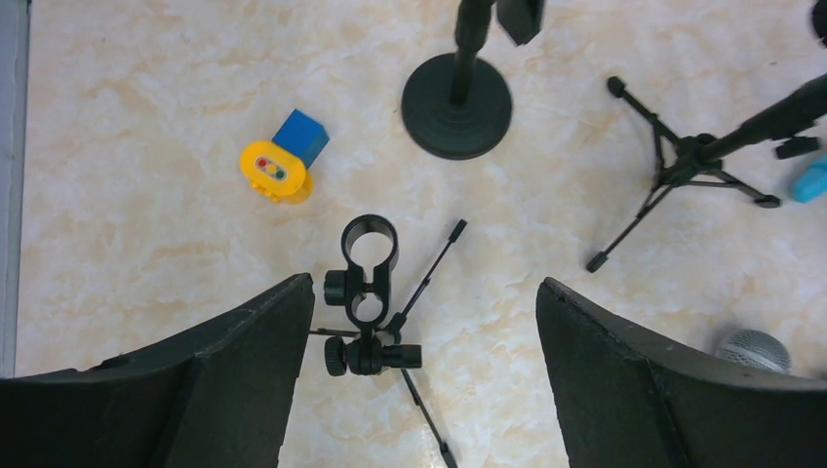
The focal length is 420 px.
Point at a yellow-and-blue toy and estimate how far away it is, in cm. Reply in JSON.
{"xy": [277, 160], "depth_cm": 37.6}
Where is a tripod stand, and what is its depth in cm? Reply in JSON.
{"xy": [788, 117], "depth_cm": 25.8}
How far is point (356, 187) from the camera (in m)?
0.405
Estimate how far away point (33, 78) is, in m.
0.422
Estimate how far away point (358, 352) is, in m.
0.194
